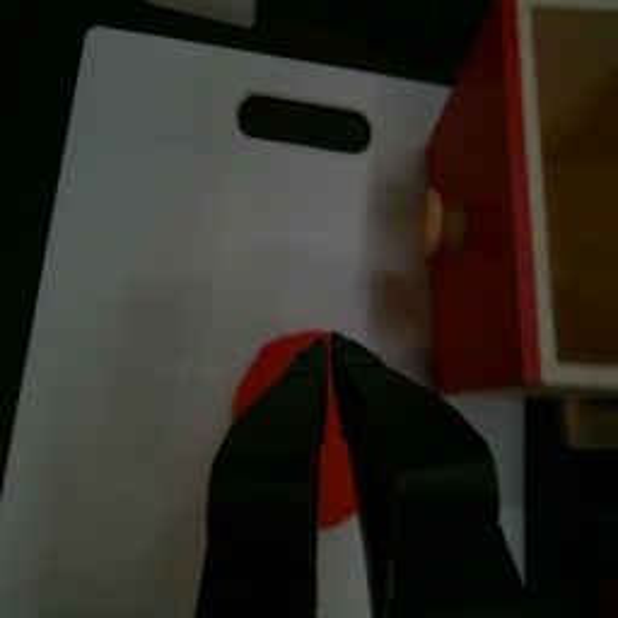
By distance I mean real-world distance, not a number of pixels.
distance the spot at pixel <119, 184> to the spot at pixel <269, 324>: 11.9 cm
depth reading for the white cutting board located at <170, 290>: 23.1 cm
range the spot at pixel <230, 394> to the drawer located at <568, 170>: 24.9 cm
